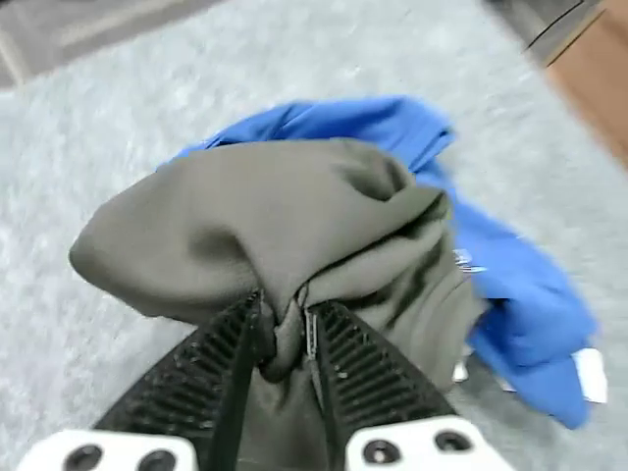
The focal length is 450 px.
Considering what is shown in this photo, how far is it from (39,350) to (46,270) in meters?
0.053

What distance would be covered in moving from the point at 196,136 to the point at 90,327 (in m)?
0.154

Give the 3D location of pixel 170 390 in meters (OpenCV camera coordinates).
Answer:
(-0.026, 0.032, 0.089)

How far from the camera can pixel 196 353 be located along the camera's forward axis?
0.101 metres

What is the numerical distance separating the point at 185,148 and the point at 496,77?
261mm

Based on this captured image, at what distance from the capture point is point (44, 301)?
298 millimetres

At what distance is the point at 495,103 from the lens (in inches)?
14.46

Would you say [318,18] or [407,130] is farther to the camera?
[318,18]

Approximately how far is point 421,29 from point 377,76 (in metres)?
0.064

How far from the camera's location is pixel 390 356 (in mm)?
98

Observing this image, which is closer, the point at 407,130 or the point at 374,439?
the point at 374,439

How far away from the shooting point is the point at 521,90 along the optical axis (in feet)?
1.223

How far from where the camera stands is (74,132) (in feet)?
1.090

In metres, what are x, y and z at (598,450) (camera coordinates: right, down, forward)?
(0.192, 0.143, 0.287)

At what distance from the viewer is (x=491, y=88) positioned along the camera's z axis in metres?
0.371

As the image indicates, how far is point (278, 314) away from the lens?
13.1 centimetres

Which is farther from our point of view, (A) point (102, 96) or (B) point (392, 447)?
(A) point (102, 96)
